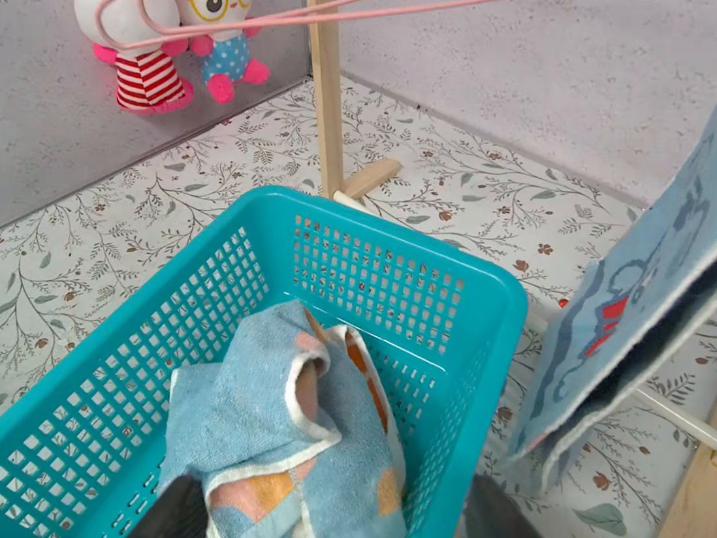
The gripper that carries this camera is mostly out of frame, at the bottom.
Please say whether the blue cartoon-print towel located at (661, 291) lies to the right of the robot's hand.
yes

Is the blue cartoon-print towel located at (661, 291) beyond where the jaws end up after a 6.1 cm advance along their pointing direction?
yes

